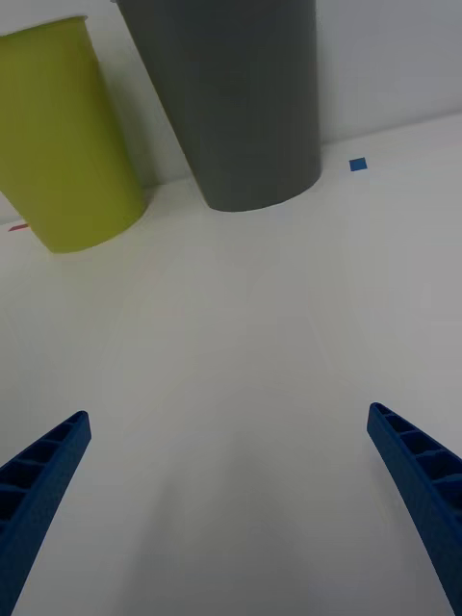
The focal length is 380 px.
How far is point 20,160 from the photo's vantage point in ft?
1.39

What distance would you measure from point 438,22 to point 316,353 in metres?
0.48

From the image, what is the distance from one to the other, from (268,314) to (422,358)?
11.3 centimetres

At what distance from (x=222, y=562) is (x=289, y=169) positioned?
14.93 inches

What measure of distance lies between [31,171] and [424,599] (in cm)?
49.8

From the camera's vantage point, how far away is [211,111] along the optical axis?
1.244 feet

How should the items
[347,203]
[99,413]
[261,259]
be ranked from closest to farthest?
[99,413] < [261,259] < [347,203]

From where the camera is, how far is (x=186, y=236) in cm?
44.5

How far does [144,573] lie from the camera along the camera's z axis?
173 mm

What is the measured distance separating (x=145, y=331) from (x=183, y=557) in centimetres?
18.2

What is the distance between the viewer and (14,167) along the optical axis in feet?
1.41

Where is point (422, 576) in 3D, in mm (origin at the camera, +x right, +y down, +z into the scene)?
(74, 103, 144)

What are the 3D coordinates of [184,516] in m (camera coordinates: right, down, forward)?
(-0.023, 0.104, 0.188)

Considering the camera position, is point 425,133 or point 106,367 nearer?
point 106,367

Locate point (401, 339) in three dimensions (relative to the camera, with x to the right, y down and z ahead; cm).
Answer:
(10.8, 1.9, 23.6)

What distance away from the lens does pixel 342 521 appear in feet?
0.55

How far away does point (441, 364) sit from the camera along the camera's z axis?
0.703 ft

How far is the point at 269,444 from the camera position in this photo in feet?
0.68

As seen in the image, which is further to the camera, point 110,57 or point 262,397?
point 110,57

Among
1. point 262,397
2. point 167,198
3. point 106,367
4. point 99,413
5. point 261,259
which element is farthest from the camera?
point 167,198

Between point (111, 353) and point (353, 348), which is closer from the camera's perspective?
point (353, 348)

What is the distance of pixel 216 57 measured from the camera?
0.34 m

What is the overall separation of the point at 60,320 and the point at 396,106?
0.52m
